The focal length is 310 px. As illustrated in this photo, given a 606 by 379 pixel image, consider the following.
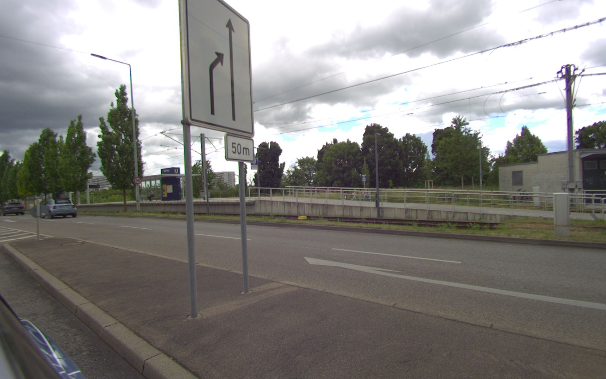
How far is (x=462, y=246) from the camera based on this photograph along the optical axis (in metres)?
8.16

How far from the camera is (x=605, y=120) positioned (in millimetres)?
40491

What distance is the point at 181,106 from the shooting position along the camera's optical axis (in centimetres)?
331

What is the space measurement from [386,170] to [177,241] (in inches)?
1410

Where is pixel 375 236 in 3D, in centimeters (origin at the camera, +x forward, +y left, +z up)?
(1025, -250, -151)

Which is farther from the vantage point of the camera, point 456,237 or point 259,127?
point 456,237

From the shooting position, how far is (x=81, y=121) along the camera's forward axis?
3322cm

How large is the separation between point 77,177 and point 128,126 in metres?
11.0

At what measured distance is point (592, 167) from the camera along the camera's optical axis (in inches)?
881

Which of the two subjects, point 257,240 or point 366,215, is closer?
point 257,240

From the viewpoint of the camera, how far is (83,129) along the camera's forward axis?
1318 inches

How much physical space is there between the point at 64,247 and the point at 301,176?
35.9 meters

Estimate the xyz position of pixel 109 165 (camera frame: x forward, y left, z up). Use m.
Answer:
(24.94, 14.99, 1.75)

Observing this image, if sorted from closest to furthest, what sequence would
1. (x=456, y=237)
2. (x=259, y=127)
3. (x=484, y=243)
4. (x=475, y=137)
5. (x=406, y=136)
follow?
(x=259, y=127) < (x=484, y=243) < (x=456, y=237) < (x=475, y=137) < (x=406, y=136)

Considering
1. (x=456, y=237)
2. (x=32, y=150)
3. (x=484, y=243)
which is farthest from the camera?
(x=32, y=150)

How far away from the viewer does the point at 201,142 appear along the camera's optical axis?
102 ft

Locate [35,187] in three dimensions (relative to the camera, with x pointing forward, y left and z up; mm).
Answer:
(38009, 31773, 81)

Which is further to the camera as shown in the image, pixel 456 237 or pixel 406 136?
pixel 406 136

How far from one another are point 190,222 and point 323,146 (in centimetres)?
3615

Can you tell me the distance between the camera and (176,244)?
9.64m

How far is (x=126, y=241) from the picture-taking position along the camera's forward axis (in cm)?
1055

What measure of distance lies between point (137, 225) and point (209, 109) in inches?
571

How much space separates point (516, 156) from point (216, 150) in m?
38.1
